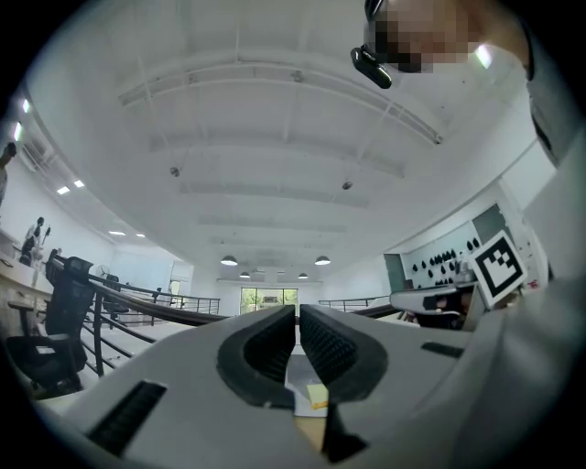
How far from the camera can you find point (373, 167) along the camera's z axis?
8.767ft

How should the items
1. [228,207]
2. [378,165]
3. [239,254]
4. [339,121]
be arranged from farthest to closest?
[239,254] > [228,207] > [378,165] > [339,121]

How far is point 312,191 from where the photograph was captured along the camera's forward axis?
3628 millimetres

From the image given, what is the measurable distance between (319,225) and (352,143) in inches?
119.41

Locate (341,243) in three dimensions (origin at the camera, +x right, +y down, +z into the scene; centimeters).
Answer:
(209.2, 41.9, 603.0)

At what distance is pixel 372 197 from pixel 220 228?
519.8cm

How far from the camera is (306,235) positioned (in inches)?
212.07

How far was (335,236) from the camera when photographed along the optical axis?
551.1cm

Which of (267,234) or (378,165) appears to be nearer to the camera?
(378,165)

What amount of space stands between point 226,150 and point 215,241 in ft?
13.522

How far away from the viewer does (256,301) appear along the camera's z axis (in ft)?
22.488

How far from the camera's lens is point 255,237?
536.1 centimetres

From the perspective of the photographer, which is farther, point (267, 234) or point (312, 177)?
point (267, 234)

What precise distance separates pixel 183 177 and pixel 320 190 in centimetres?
358.2

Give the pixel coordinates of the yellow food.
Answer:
[318,395]

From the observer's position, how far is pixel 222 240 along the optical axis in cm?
542.1

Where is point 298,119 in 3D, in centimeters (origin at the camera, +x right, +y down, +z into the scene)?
(7.4, -194.0, 194.7)

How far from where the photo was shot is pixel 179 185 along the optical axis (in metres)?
2.956
